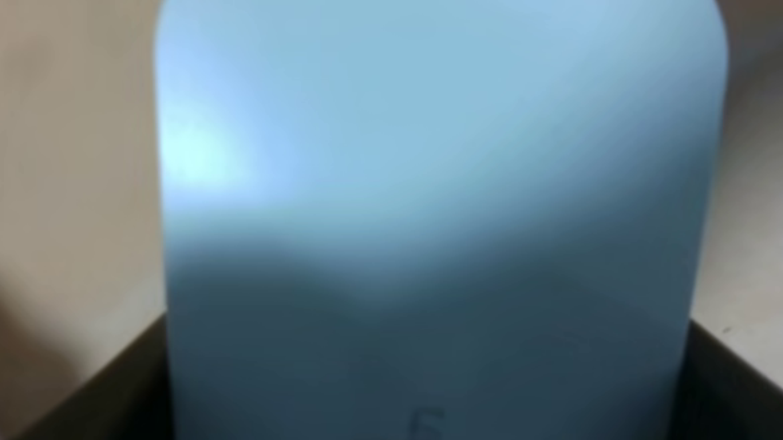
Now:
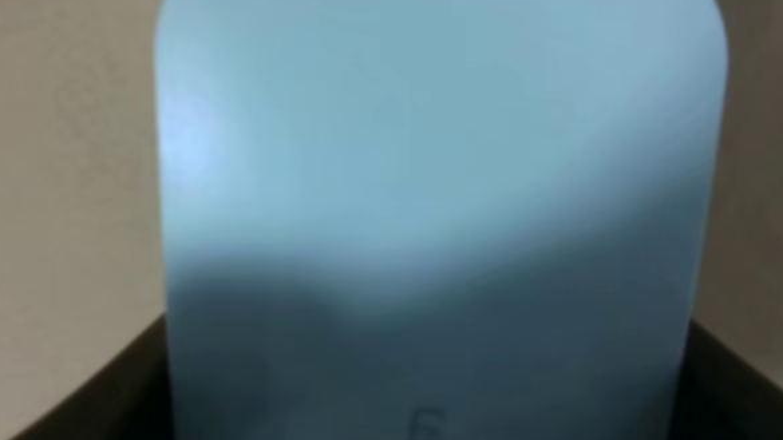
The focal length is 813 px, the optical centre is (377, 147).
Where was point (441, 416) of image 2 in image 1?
moved
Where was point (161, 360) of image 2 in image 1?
on the gripper
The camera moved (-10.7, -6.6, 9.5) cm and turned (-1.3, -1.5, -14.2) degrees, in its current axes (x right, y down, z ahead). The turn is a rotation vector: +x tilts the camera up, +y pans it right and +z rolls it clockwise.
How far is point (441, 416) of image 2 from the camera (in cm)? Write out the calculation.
Same point in image 1: it moved, so can't triangulate
Depth ≈ 8.8 cm
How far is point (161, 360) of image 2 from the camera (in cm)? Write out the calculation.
Same point in image 1: it moves with the camera, so can't triangulate
Depth ≈ 9.1 cm
